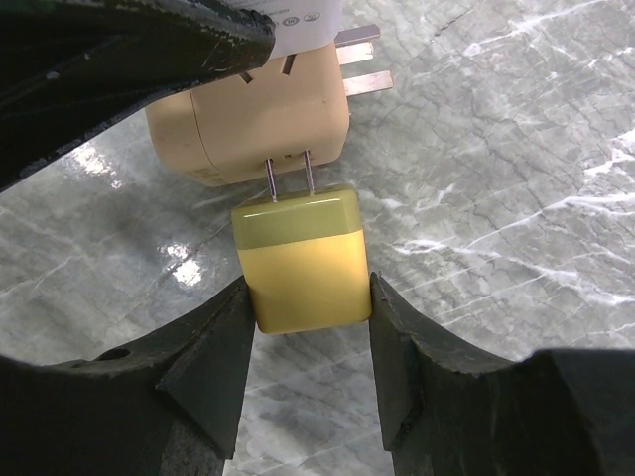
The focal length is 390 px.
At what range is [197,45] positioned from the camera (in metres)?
0.074

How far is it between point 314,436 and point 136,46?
0.159m

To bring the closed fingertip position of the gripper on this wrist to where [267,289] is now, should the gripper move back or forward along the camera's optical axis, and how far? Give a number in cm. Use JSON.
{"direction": "back", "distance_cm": 2.0}

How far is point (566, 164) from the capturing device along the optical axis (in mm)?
168

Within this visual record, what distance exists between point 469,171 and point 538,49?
0.061 m

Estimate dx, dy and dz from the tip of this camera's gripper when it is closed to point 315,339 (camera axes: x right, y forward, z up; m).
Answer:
(0.001, 0.018, -0.026)

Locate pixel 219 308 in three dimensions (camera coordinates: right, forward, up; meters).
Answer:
(-0.029, 0.107, -0.020)

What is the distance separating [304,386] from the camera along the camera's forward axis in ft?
0.547

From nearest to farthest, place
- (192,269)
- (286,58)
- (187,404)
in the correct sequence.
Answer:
(187,404)
(286,58)
(192,269)

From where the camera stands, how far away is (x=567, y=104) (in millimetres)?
168

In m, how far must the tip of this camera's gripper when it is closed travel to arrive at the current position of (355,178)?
0.050

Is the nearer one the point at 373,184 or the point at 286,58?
the point at 286,58

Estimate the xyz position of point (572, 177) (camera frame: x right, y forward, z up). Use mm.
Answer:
(108, 168, 26)

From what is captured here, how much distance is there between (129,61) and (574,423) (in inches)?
3.19

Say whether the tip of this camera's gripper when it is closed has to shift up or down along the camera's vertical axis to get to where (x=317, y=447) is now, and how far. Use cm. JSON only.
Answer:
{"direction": "down", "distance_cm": 7.3}

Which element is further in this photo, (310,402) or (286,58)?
(310,402)

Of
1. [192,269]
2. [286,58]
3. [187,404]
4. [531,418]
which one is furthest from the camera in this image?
[192,269]

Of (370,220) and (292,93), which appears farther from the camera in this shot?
(370,220)

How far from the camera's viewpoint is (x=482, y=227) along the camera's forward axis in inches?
6.60

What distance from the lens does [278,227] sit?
126 mm

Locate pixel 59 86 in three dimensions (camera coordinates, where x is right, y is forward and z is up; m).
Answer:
(-0.045, 0.065, 0.025)

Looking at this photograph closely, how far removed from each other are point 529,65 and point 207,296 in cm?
17.0

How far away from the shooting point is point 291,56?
0.368 ft

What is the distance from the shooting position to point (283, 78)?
114mm

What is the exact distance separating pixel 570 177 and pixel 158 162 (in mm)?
178

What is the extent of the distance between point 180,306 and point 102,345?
37 mm

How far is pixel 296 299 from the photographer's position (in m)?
0.129
